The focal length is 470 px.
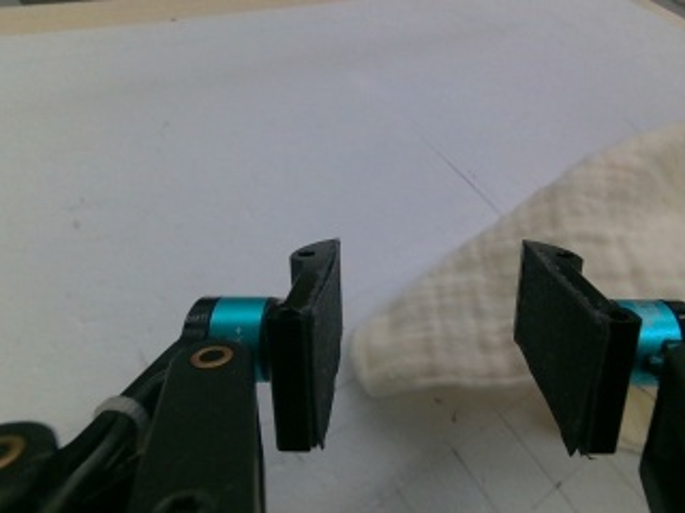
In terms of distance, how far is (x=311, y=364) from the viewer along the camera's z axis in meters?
0.075

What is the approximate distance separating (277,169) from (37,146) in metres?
0.091

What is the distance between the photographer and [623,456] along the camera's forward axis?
4.97 inches

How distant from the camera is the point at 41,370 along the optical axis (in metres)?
0.135

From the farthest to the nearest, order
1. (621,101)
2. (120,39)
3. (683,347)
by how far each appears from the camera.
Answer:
1. (621,101)
2. (120,39)
3. (683,347)

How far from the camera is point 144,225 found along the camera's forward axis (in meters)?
0.171

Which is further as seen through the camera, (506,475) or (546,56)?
(546,56)

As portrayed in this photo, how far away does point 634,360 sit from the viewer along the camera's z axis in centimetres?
6.6

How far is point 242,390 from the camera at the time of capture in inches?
2.50

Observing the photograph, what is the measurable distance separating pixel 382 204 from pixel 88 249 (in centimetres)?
10.6

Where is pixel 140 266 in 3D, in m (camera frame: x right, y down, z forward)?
(-0.066, 0.003, 0.160)

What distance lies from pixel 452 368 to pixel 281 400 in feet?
0.252

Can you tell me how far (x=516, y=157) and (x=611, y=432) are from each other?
18.0 cm

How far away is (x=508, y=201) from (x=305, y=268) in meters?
0.140

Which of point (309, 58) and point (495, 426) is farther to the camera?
point (309, 58)

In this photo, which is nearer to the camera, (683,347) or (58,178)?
(683,347)

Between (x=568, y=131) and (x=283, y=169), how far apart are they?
0.160 meters

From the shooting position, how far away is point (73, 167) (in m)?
0.186

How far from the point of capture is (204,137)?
0.675ft

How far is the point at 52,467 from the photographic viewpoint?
0.185 feet

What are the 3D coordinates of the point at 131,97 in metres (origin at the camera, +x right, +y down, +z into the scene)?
(-0.094, -0.072, 0.218)

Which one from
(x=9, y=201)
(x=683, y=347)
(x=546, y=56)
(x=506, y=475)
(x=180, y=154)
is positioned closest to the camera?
(x=683, y=347)

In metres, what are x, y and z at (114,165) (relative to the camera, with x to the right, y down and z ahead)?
(-0.088, -0.035, 0.189)
